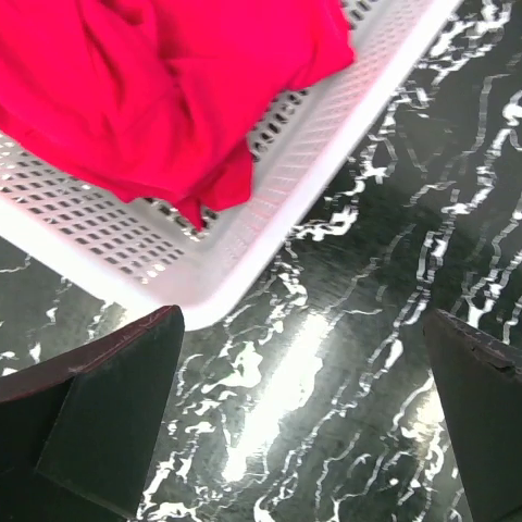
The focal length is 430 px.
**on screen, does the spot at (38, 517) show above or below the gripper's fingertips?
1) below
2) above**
1

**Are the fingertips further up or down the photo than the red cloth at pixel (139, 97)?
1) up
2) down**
2

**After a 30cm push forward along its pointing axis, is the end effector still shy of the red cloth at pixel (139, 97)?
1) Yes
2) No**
2

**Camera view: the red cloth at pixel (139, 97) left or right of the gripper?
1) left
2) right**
1

